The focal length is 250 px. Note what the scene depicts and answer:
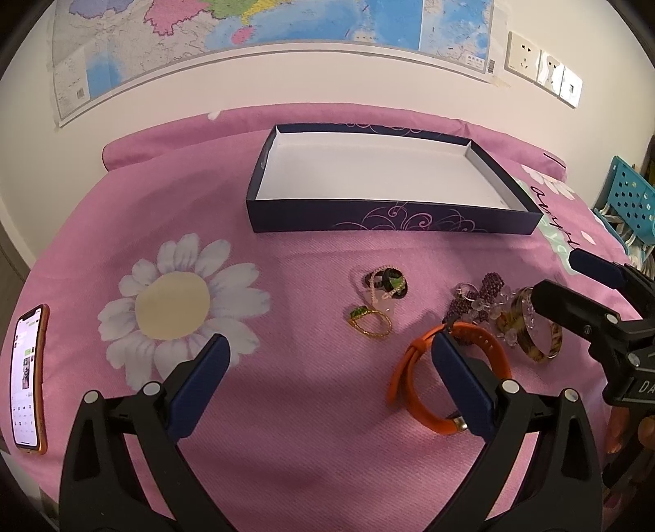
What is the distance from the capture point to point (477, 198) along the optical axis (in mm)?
252

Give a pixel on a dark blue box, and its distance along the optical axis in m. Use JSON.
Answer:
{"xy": [389, 215], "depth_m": 0.193}

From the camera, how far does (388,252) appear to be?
190 millimetres

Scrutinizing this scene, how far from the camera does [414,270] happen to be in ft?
0.586

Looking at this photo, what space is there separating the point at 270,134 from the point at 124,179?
0.243 m

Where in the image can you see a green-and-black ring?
(391,282)

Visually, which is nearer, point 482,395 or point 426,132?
point 482,395

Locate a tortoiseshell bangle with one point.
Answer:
(540, 347)

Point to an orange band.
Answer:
(413, 384)

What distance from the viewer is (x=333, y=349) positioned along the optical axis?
0.453ft

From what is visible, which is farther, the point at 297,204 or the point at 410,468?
the point at 297,204

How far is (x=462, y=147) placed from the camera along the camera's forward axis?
1.052 feet

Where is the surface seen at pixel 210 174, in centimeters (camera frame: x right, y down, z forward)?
(-13.8, -10.3, 25.6)

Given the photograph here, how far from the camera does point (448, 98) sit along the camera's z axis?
33.6 centimetres

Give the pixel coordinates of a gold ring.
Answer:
(370, 323)

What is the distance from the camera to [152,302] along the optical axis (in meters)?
0.148

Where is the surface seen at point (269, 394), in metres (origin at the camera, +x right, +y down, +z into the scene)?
(-0.032, 0.069, 0.118)

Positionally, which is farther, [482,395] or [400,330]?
[400,330]

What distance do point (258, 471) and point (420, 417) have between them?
0.085 meters

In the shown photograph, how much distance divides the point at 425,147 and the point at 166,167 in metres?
0.372

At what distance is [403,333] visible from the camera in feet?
0.478

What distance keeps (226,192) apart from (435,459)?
0.905ft

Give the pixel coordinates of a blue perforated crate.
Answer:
(631, 197)
